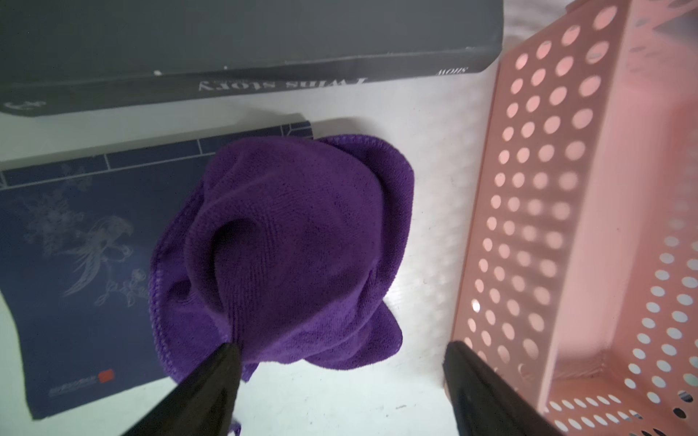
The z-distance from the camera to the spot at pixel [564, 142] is 13 cm.
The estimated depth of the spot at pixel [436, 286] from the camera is 20 cm.
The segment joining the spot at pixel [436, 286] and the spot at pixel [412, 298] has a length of 2 cm.
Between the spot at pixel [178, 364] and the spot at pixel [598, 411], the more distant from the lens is the spot at pixel [598, 411].
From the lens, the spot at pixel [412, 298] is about 20 cm away.
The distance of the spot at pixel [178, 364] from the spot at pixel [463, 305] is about 20 cm.
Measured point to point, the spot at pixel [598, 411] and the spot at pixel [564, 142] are 25 cm apart.
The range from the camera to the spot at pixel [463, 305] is 20 cm.
